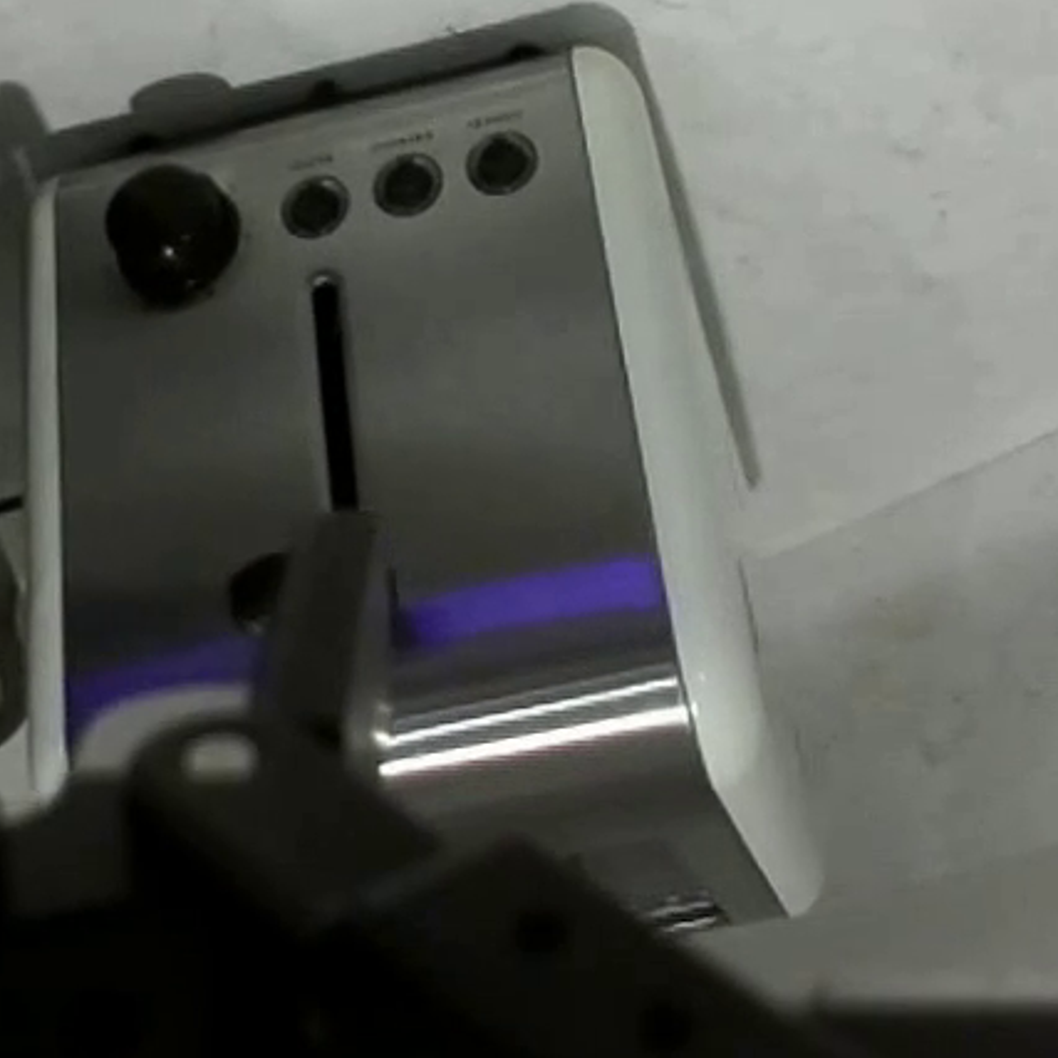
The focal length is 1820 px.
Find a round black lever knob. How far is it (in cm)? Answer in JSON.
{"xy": [169, 209], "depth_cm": 41.1}
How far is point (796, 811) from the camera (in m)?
0.461
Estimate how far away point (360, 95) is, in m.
0.467
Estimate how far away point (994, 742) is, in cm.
71.4
